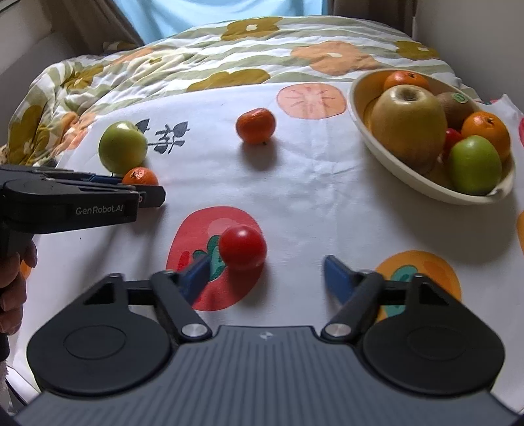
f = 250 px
<question>Looking through the camera, which side of the yellow-brown apple does the red tomato at column 242, row 249 not sit on, right or left?
A: right B: left</question>
<answer>A: right</answer>
<question>To centre the yellow-brown apple in a zoomed-in view, which direction should the view window pan, right or left?
A: right B: left</question>
<answer>A: right</answer>
<question>If the red fruit at column 454, row 136 and the red tomato at column 242, row 249 swapped places, on which side of the red tomato at column 242, row 249 would the red fruit at column 454, row 136 then be in the image, right or left?
A: left B: right</question>
<answer>A: left</answer>
<question>Suppose someone mistakenly exchanged the positions of the large orange at column 255, row 126 and the red fruit at column 454, row 136. Would the red fruit at column 454, row 136 end up on the left or right of the large orange at column 255, row 126 from this camera's view?
A: left B: right</question>
<answer>A: left</answer>
